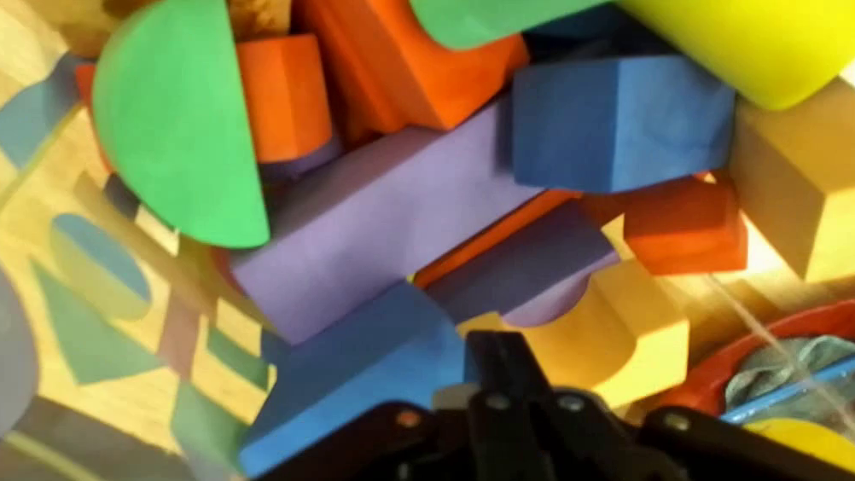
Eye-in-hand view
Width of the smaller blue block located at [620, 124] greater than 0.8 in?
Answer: yes
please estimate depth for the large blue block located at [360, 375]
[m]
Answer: Estimated at 0.195 m.
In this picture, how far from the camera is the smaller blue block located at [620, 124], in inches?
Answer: About 7.3 in.
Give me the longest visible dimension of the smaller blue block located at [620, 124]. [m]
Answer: Estimated 0.074 m.
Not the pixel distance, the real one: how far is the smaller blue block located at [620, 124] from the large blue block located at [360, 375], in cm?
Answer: Around 10.8 cm.
